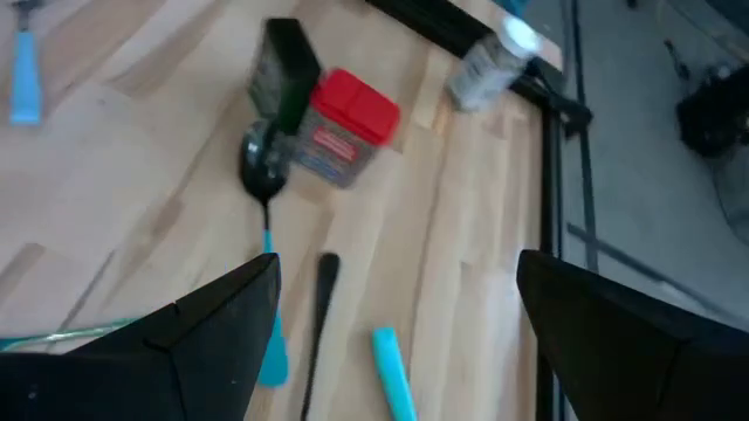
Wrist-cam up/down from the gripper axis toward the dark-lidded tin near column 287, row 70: up
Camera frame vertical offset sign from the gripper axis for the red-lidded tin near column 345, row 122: up
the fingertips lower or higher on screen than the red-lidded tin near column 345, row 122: lower
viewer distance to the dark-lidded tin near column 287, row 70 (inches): 10.9
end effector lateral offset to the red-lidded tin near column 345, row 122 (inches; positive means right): -1.2
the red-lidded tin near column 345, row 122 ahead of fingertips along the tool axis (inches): 7.4
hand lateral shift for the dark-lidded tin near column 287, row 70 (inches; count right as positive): -2.9
